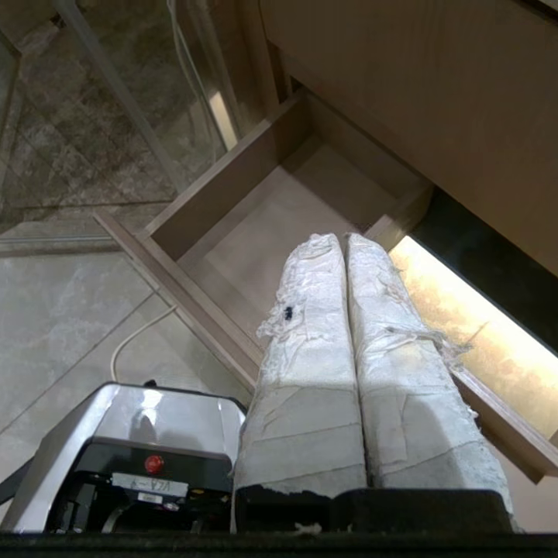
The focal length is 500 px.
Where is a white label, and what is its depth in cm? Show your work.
Position in the image: (129, 481)
Edges: (112, 479), (187, 490)
Apparent size = sqrt((187 - 112)^2 + (490 - 479)^2) = 76 px
Actual size ≈ 13.0 cm
Distance from the camera = focal length * actual size / apparent size = 500 * 13.0 / 76 = 85.5 cm
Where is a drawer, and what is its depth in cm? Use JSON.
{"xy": [308, 179], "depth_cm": 94.5}
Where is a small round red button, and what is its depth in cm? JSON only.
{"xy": [153, 462], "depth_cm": 82.2}
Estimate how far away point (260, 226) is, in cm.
94.1
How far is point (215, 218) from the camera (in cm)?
93.1
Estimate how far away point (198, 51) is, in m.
0.780
